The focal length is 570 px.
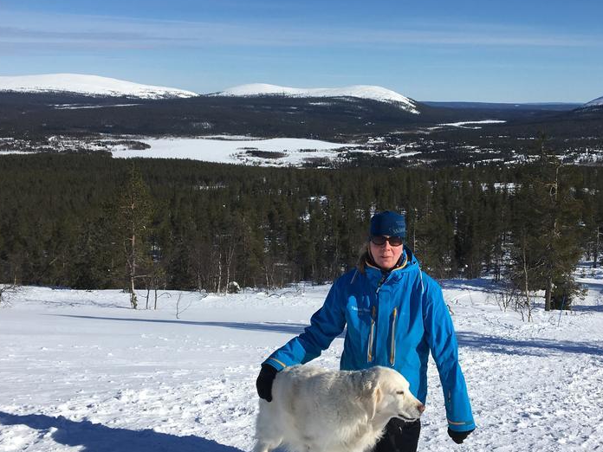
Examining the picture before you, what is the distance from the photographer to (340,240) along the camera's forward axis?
68110 millimetres

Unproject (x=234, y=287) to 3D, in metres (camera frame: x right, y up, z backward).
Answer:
(-4.17, -3.87, -36.09)

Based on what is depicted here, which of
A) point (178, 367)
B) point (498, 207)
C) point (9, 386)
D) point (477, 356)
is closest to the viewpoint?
point (9, 386)

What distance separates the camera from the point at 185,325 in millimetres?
16208

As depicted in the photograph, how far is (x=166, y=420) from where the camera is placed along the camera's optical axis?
18.8 ft

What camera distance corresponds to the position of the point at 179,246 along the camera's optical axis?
5787 cm

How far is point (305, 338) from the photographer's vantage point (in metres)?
4.24

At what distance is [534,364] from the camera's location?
33.1 ft

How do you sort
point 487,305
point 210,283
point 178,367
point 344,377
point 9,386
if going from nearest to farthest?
point 344,377, point 9,386, point 178,367, point 487,305, point 210,283

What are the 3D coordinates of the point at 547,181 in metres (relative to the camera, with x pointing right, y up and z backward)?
(11.29, 2.04, -25.41)

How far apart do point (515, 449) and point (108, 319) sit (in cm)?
1503

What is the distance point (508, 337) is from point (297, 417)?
468 inches

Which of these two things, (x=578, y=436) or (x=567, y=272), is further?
(x=567, y=272)

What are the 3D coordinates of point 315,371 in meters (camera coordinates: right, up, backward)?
(0.10, -0.98, -3.84)

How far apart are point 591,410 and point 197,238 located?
5476 cm

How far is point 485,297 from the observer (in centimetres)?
2748

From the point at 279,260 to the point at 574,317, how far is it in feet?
161

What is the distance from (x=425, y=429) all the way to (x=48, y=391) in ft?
13.9

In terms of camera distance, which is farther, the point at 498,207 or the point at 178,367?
the point at 498,207

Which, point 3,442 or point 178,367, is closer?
point 3,442

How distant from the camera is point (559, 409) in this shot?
6698 millimetres

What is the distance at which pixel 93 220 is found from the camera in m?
56.7

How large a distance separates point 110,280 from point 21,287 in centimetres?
1669
